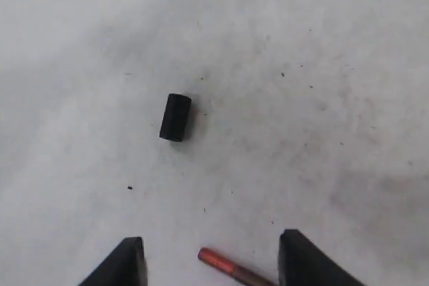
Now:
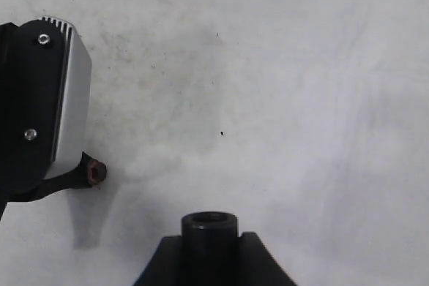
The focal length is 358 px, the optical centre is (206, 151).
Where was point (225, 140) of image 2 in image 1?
out of view
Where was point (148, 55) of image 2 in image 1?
[399, 140]
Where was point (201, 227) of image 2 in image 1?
moved
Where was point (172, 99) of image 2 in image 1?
[420, 216]
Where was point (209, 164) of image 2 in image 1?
out of view
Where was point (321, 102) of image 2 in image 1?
out of view
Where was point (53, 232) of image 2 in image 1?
out of view
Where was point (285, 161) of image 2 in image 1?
out of view
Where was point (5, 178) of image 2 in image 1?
moved
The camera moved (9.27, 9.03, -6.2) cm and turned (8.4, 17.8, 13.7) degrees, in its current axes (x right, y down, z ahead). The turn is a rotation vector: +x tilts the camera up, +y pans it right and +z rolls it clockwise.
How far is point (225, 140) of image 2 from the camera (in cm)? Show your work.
In image 1: out of view, so can't triangulate
Depth by eye ≈ 28.3 cm
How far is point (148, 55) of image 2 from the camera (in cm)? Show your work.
In image 1: (399, 140)
Lens distortion: small
Corrected for the turn = (399, 140) rotated by (-8.4, -17.8, -13.7) degrees = (272, 163)
Disparity in x = 272 − 148 = 124 px
Pixels from centre = 272 − 206 = 66 px
Depth = (focal length × move right − pixels from centre × move ahead) / disparity = (358 × 9.27 − 66 × (-6.2)) / 124 = (3318.66 − (-409.2)) / 124 = 3727.86 / 124 = 30.1 cm
